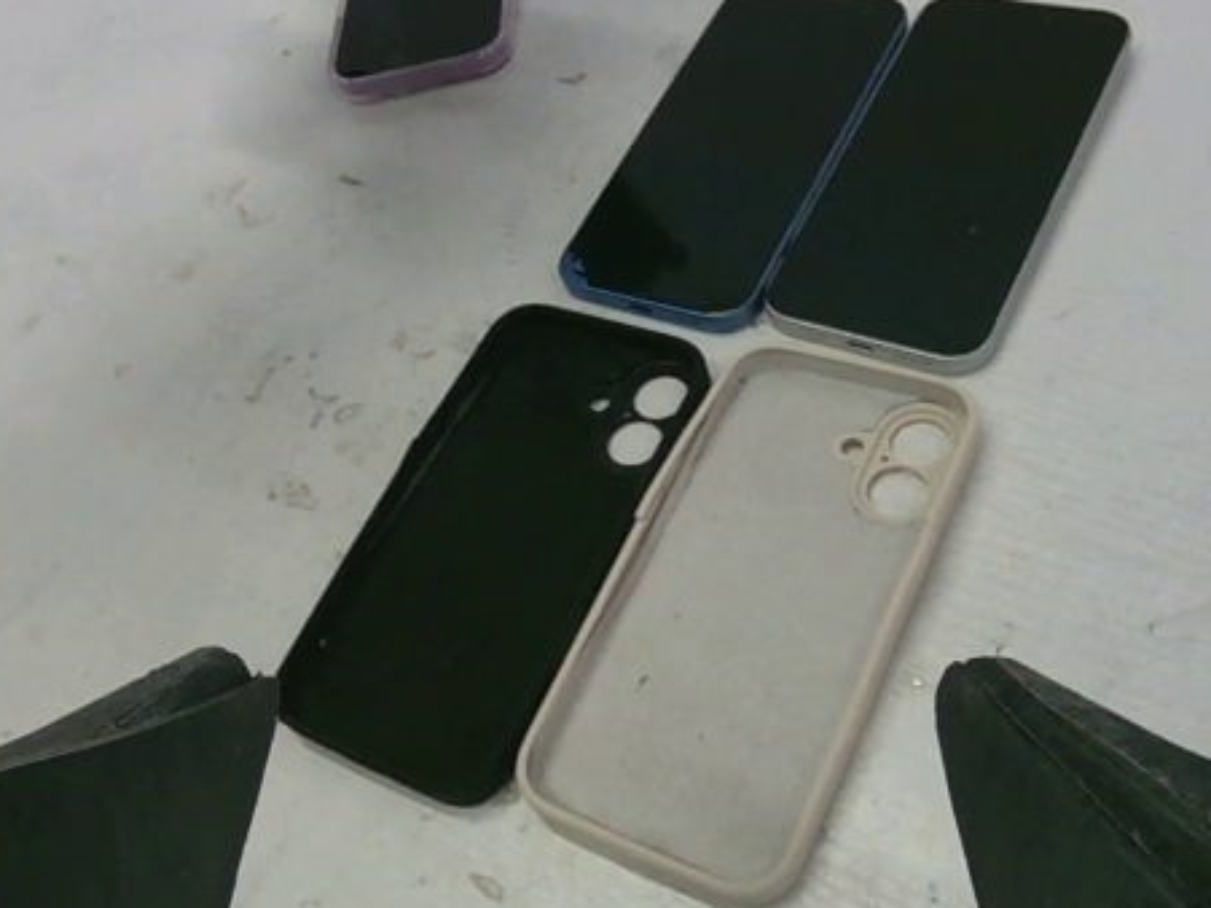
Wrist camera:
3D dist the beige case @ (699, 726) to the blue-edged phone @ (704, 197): 18.2 cm.
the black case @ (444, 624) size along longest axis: 15.3 cm.
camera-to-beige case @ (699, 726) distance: 29.6 cm.
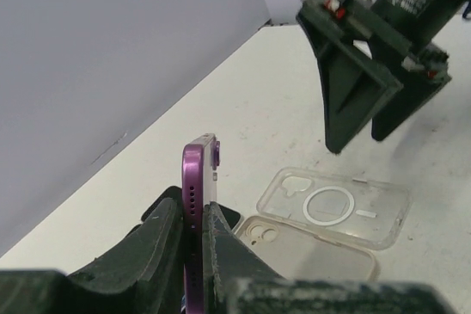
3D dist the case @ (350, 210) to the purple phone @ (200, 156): 30.3 cm.
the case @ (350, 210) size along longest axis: 15.7 cm.
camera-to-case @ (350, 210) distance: 38.5 cm.
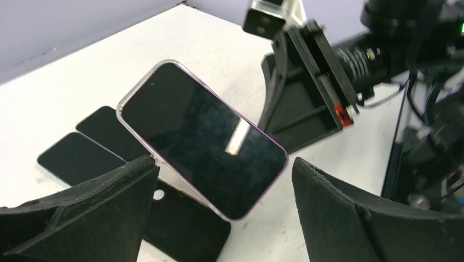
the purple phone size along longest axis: 14.7 cm.
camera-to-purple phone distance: 18.9 cm.
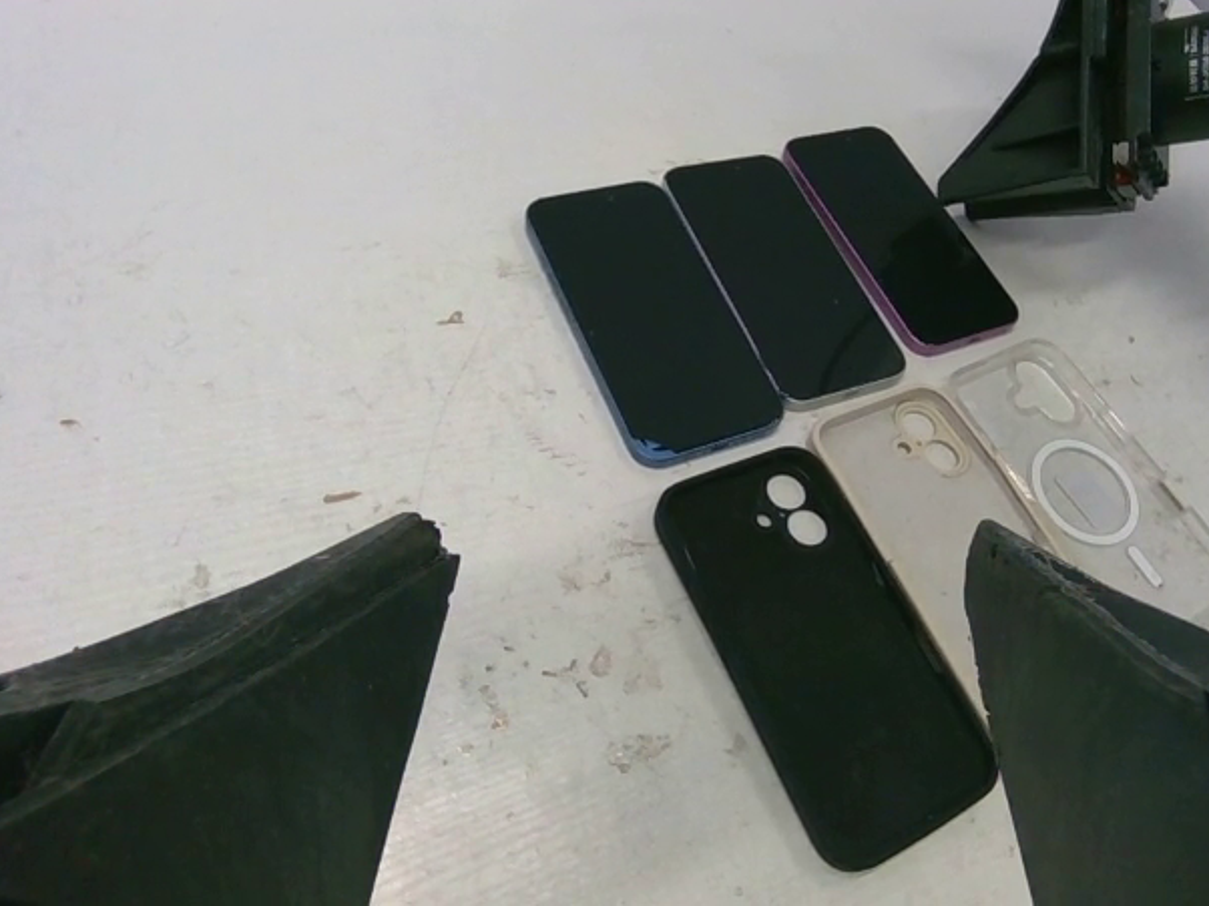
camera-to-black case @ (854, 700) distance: 31.5 cm.
